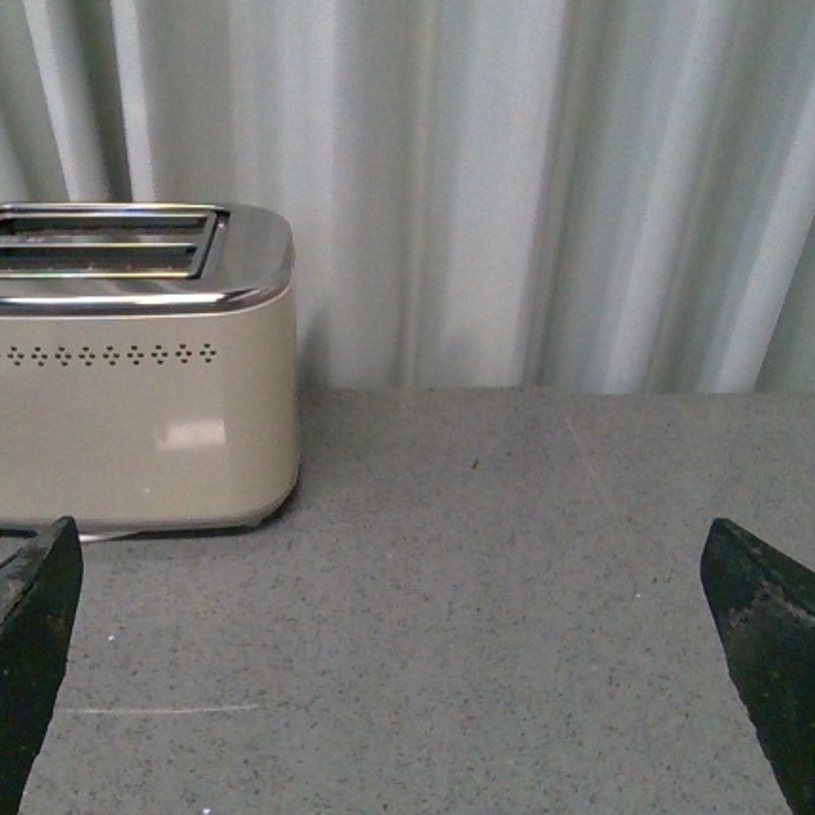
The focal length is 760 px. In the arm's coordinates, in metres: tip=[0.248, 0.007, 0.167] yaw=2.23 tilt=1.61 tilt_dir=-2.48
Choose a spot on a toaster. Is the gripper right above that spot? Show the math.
Toaster: pixel (92, 358)
Spot straight below the gripper: below the picture
Gap right in the picture ≈ -0.138 m
Gap up in the picture ≈ 0.299 m
Picture right, in the arm's axes = (cos(yaw), sin(yaw)) = (cos(2.23), sin(2.23)) = (-0.612, 0.790)
Picture up, in the arm's axes = (-sin(yaw), cos(yaw)) = (-0.790, -0.612)
Move = gap right · picture right + gap up · picture up = -0.138 · (-0.612, 0.790) + 0.299 · (-0.790, -0.612) = (-0.152, -0.292) m
New position = tip + move = (0.248, 0.007) + (-0.152, -0.292) = (0.096, -0.285) m
Length of the move = √((-0.152)² + (-0.292)²) = 0.329 m
Lined up (within 0.02 m)? 0.329 ≥ 0.02, so no
